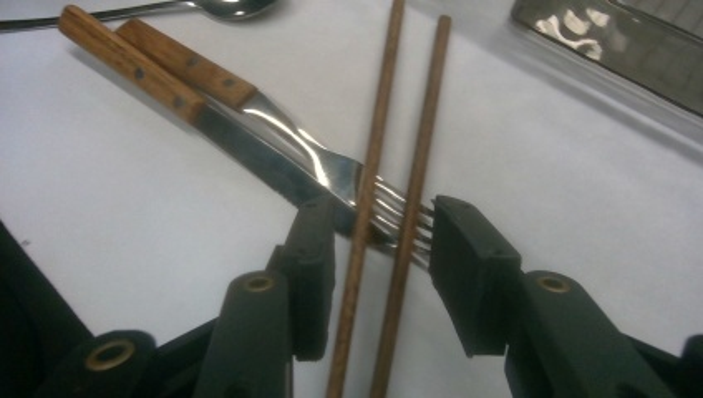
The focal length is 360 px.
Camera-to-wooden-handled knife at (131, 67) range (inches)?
around 7 inches
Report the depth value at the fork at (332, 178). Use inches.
around 6 inches
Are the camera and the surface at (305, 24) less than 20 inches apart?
yes
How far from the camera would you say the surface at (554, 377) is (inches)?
around 2 inches
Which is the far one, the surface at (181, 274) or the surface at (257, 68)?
the surface at (257, 68)
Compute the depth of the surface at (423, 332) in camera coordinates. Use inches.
around 5 inches
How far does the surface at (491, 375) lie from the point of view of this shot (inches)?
around 5 inches
